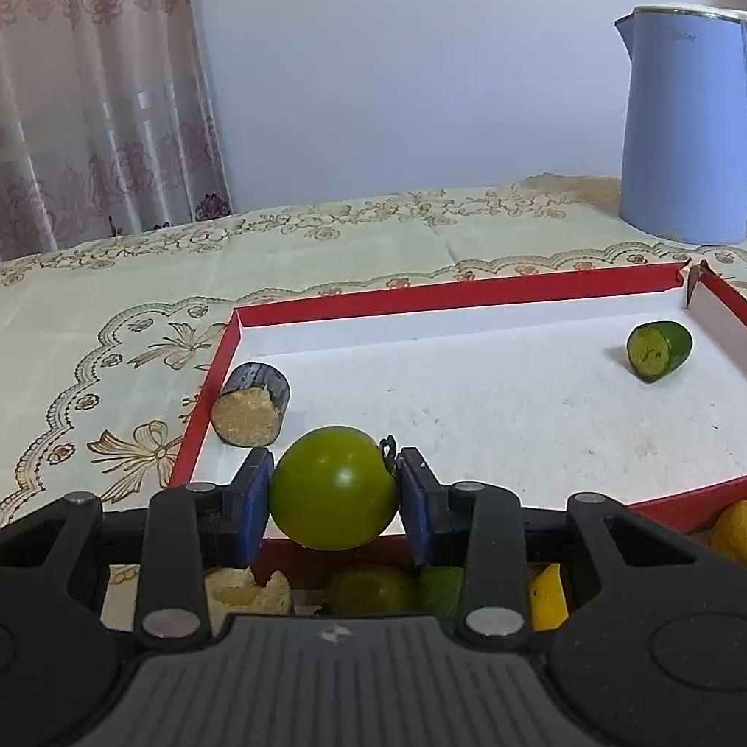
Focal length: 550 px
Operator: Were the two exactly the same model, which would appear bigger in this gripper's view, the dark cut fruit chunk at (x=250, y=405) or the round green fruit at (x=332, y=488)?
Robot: the round green fruit
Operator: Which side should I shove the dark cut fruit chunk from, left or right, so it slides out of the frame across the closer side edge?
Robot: right
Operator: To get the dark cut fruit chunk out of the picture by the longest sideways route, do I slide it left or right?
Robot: right
